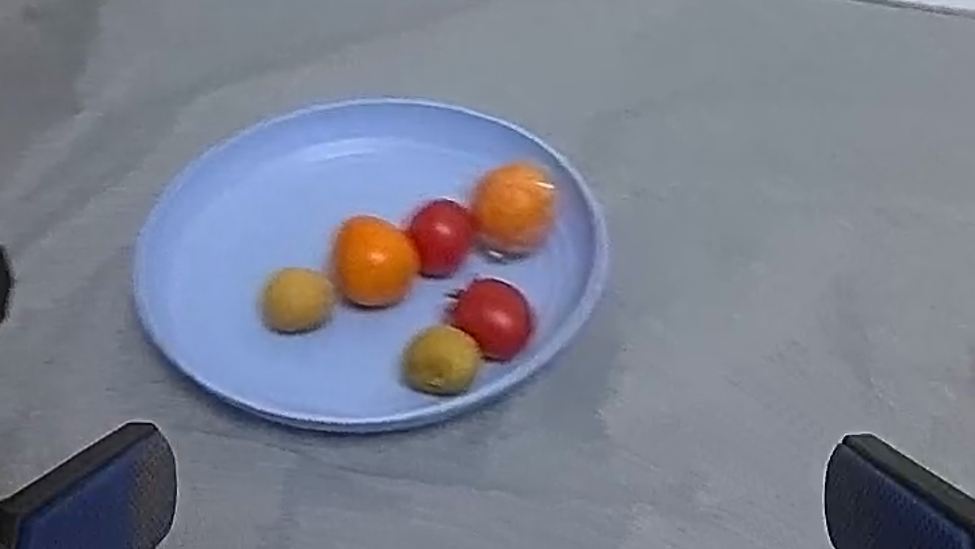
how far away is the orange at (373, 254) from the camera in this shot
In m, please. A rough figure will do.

0.40 m

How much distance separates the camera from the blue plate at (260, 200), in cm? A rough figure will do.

46 cm

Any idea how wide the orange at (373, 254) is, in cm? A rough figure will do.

4 cm

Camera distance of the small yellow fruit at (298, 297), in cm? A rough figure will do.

39 cm

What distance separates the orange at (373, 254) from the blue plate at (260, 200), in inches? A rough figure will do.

3 in

